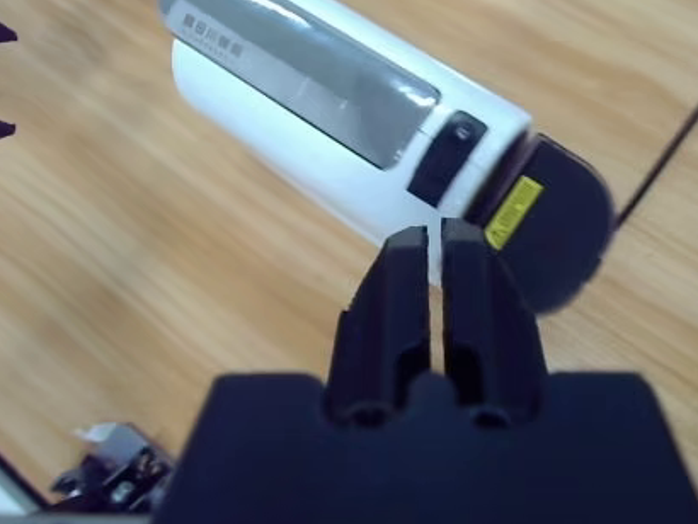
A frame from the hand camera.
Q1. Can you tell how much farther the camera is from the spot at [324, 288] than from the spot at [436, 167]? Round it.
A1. Around 24 centimeters, I think.

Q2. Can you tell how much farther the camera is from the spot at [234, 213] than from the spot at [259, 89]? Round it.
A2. Around 24 centimeters, I think.

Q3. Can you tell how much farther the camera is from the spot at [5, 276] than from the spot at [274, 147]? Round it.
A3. Around 28 centimeters, I think.

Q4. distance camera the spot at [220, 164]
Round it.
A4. 53 centimeters.

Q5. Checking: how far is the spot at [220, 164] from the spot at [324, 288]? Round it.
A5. About 17 centimeters apart.

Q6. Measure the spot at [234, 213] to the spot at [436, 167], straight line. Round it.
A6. Looks like 31 centimeters.

